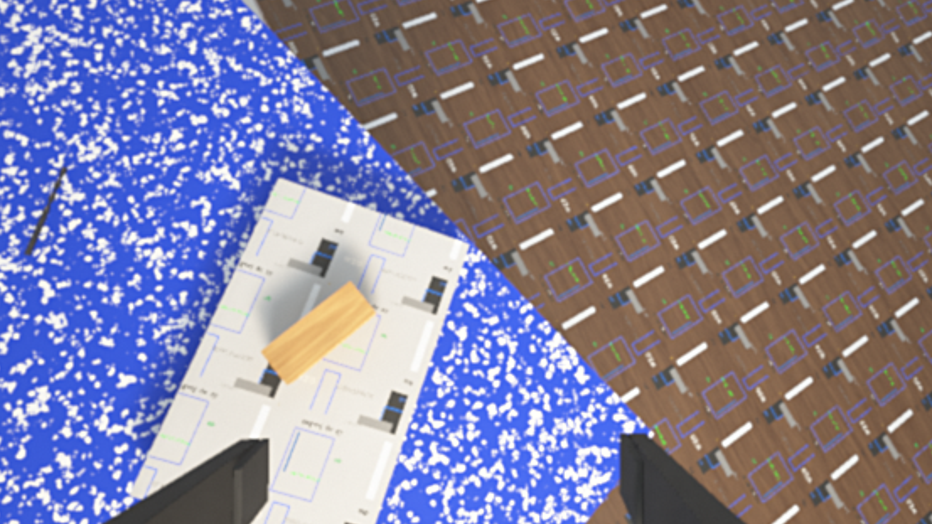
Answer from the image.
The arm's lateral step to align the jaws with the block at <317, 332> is 9 cm to the left.
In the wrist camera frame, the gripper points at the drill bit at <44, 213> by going up.
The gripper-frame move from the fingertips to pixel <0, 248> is 30 cm to the left, 4 cm up and 21 cm forward.
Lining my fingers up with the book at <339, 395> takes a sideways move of 8 cm to the left.
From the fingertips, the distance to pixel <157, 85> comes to 38 cm.
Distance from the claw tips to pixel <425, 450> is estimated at 25 cm.
